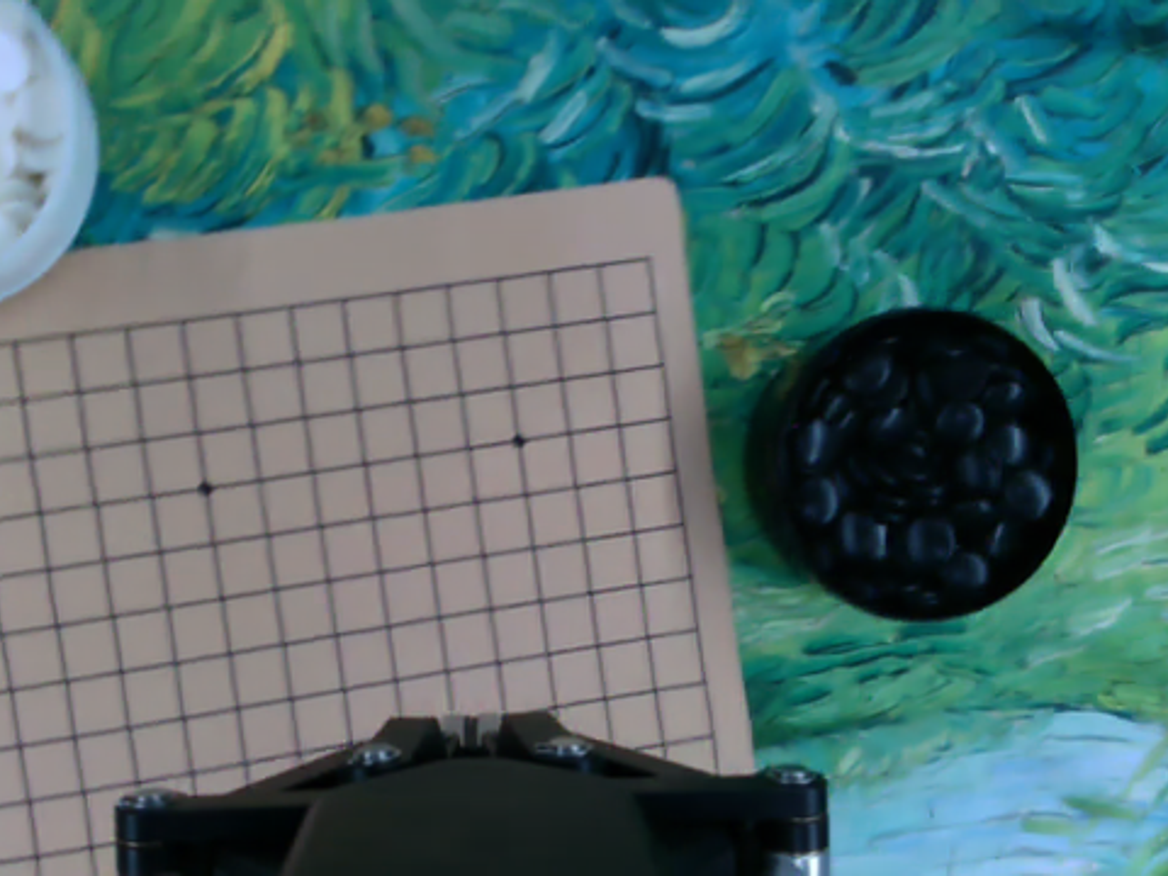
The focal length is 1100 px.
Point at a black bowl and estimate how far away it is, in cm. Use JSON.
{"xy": [911, 463], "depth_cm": 46.5}
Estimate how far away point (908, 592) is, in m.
0.461
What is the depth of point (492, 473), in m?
0.484
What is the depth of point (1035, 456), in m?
0.467
